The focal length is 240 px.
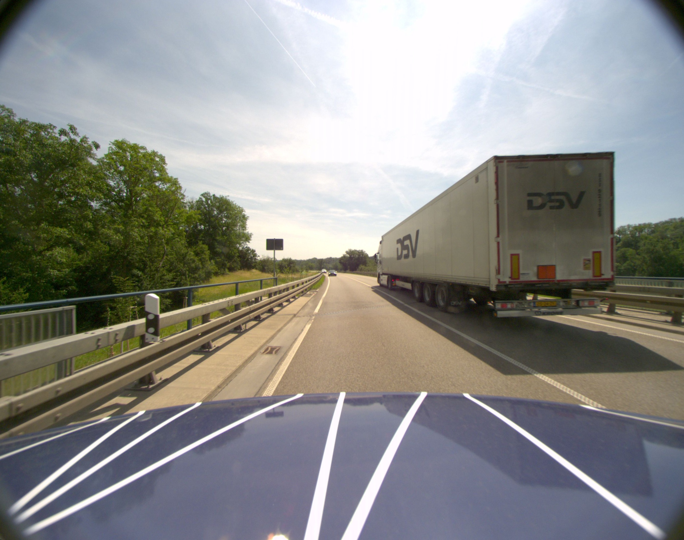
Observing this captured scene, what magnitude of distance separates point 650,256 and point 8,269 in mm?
38158

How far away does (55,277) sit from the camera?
2142 cm

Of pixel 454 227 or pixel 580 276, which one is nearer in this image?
pixel 580 276

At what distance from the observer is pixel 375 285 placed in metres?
21.6

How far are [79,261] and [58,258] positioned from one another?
273cm

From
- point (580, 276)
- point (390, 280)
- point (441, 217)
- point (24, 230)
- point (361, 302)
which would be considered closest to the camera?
point (580, 276)

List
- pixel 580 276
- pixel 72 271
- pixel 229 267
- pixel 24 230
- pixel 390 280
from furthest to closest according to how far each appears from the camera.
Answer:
1. pixel 229 267
2. pixel 72 271
3. pixel 24 230
4. pixel 390 280
5. pixel 580 276

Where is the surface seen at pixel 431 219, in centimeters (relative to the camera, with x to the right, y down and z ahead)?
(315, -192, 864)

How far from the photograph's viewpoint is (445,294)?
7993 millimetres

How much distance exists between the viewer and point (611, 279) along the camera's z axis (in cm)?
372

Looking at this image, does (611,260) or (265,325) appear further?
(265,325)

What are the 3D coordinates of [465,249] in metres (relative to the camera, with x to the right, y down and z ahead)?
(3.23, -0.61, 6.37)

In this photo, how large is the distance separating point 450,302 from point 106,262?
33798 millimetres

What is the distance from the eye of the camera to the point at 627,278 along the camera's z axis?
372 cm

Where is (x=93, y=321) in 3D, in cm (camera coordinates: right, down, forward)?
(-2606, 507, 2509)

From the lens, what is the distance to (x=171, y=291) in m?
30.4

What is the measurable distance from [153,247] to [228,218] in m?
36.9

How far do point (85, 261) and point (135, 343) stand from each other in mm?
32989

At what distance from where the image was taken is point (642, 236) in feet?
12.2

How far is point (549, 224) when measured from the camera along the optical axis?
3.77 m

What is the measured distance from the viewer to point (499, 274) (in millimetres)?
5017

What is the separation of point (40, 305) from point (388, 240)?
28.9 meters

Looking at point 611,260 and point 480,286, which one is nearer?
point 611,260
